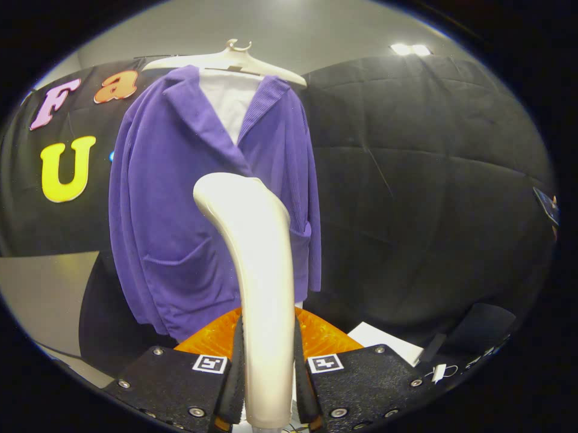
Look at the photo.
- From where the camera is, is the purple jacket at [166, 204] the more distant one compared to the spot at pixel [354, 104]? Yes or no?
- no
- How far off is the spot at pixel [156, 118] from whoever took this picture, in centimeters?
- Depth: 21.8 cm.
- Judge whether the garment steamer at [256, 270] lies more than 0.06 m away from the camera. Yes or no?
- yes
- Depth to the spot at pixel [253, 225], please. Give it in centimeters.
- About 12.9 cm.
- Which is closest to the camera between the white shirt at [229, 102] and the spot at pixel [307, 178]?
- The white shirt at [229, 102], by the look of it.
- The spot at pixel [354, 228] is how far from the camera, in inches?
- Depth: 30.1 in.
